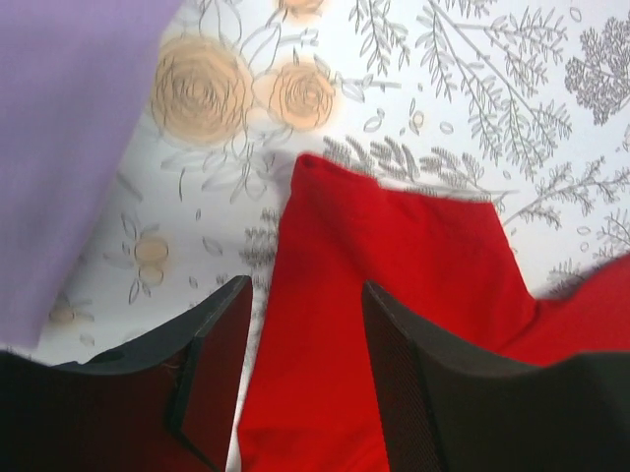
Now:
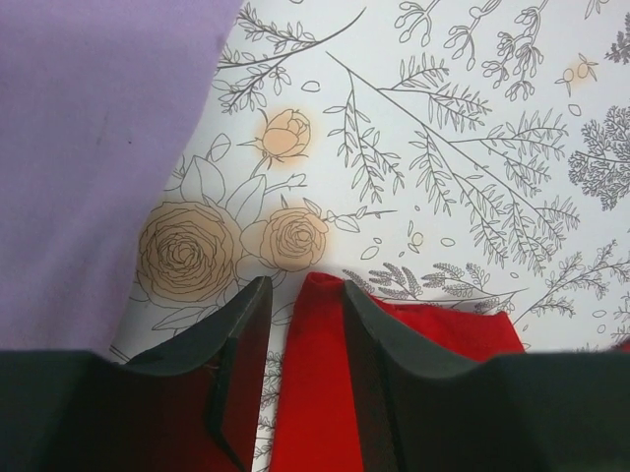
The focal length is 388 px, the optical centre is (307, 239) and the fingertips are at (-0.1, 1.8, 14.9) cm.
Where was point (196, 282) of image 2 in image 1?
[206, 125]
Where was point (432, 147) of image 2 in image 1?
[438, 28]
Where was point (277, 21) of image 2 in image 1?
out of view
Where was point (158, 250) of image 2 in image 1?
[174, 84]
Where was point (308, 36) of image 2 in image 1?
out of view
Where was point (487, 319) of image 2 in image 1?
[479, 209]
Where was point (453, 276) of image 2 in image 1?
[449, 164]
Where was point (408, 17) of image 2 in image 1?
out of view
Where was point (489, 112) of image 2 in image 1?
[494, 2]
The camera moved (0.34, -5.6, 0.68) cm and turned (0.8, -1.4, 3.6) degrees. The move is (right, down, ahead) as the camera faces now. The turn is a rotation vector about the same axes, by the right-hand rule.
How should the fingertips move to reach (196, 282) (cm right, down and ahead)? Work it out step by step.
Same point in image 1: (206, 125)
Lens distortion: small
Without the rotation = (206, 125) rotated by (-0.8, 1.4, -3.6) degrees = (210, 138)
Shift in y = 138 - 282 = -144 px
Pixels from centre = 138 - 239 = -101 px
Depth = (focal length * move down - pixels from centre * move ahead) / shift = (388 * (-5.6) - (-101) * 0.68) / (-144) = (-2172.8 - (-68.68)) / (-144) = -2104.12 / (-144) = 14.6 cm
Right of the camera = (x - centre x) * depth / focal length = (196 - 307) * 14.6 / 388 = -4.2 cm
Down from the camera = (y - centre y) * depth / focal length = (282 - 239) * 14.6 / 388 = 1.6 cm
Offset = (right, down, depth) - fingertips = (-4.2, 1.6, 14.6) - (-0.1, 1.8, 14.9) = (-4.1, -0.2, -0.3) cm
Would closing now pinch that exact spot? maybe
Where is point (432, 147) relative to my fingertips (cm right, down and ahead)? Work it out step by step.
Same point in image 1: (438, 28)
Lens distortion: small
Without the rotation = (438, 28) rotated by (-0.8, 1.4, -3.6) degrees = (434, 25)
Shift in y = 25 - 147 = -122 px
Pixels from centre = 25 - 239 = -214 px
Depth = (focal length * move down - pixels from centre * move ahead) / shift = (388 * (-5.6) - (-214) * 0.68) / (-122) = (-2172.8 - (-145.52)) / (-122) = -2027.28 / (-122) = 16.6 cm
Right of the camera = (x - centre x) * depth / focal length = (432 - 307) * 16.6 / 388 = 5.3 cm
Down from the camera = (y - centre y) * depth / focal length = (147 - 239) * 16.6 / 388 = -3.9 cm
Offset = (right, down, depth) - fingertips = (5.3, -3.9, 16.6) - (-0.1, 1.8, 14.9) = (5.4, -5.7, 1.7) cm
Would closing now pinch that exact spot? no
